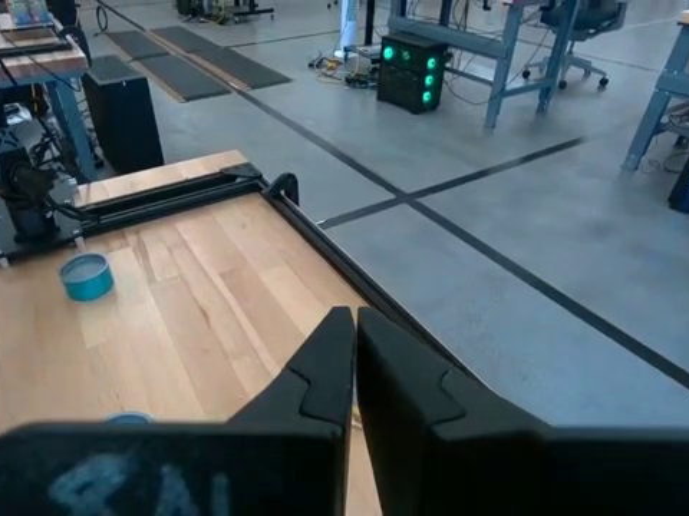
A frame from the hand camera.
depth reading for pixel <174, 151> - 3.01 meters
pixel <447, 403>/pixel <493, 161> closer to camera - pixel <447, 403>
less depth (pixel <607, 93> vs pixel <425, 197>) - pixel <425, 197>
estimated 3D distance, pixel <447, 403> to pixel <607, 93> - 4.92 meters
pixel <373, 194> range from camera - 2.65 meters
